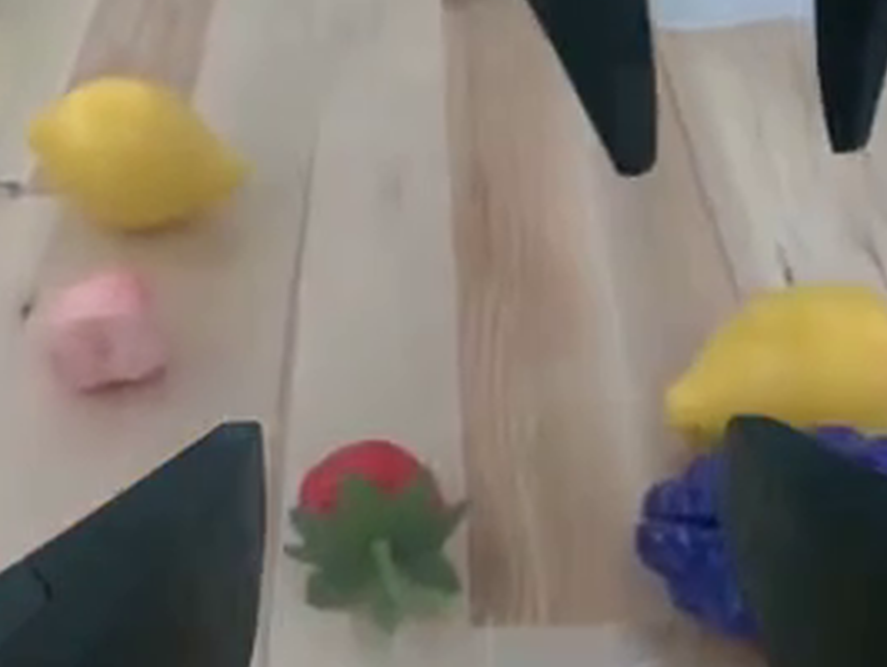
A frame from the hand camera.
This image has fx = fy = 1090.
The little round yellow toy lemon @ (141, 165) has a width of 4.8 centimeters.
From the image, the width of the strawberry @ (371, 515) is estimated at 3.1 centimeters.
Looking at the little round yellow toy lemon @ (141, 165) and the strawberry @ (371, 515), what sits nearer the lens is the strawberry.
